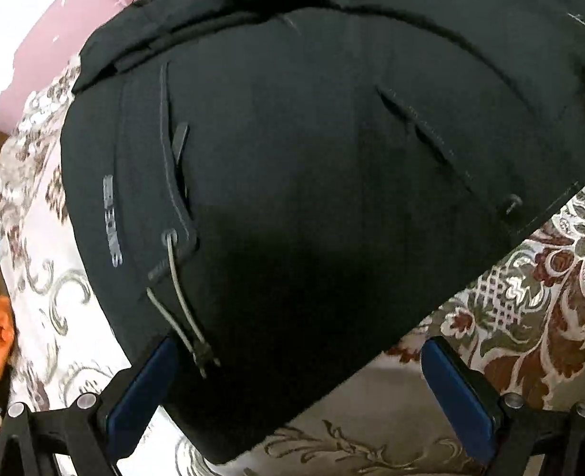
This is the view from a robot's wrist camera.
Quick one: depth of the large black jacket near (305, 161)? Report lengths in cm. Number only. 13.0
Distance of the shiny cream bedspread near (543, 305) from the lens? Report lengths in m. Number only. 0.122
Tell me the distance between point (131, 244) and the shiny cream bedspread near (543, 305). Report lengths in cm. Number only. 23.2
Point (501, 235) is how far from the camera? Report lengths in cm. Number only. 11.9
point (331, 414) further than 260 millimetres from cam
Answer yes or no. No.
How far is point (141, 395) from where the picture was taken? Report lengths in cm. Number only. 7.5
